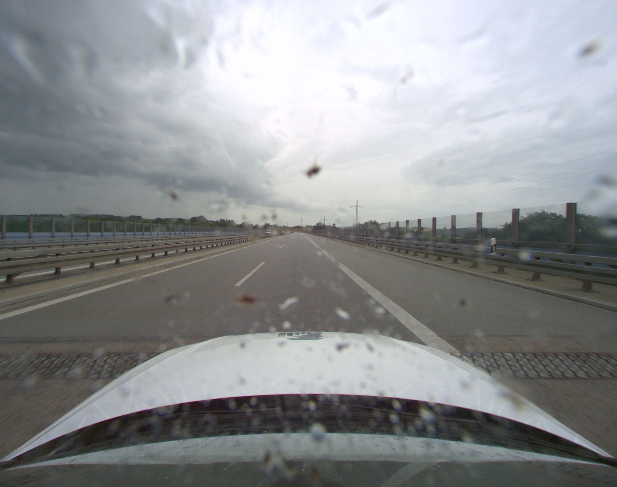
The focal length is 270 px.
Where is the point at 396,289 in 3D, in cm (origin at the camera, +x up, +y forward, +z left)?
(-113, 699, -218)

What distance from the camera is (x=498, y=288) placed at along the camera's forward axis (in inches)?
283

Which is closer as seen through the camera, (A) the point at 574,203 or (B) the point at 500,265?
(A) the point at 574,203

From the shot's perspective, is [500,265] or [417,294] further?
[500,265]

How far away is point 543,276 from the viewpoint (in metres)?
8.35

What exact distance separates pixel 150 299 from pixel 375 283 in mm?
5724

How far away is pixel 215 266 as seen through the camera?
38.4 feet

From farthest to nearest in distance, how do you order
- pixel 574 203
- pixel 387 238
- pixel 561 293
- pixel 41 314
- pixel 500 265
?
1. pixel 387 238
2. pixel 500 265
3. pixel 574 203
4. pixel 561 293
5. pixel 41 314

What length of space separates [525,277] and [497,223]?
189 centimetres

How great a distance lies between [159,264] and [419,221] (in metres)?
15.4

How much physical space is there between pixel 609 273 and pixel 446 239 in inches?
362

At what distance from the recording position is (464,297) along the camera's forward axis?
6160 millimetres

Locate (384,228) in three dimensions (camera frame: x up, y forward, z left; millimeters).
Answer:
(1470, 25944, -7105)

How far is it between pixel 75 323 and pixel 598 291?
10.5 meters

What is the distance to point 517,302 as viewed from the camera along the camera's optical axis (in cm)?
579

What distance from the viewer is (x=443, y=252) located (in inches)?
492

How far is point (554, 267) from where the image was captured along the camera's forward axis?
7193 millimetres

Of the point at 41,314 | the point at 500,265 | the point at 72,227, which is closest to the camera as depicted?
the point at 41,314

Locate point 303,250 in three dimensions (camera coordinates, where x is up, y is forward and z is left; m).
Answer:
(-0.50, 21.29, 0.47)

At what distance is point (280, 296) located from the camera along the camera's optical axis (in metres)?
6.36

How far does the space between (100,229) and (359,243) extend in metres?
28.5

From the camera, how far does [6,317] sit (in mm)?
4784

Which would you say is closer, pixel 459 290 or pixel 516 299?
pixel 516 299
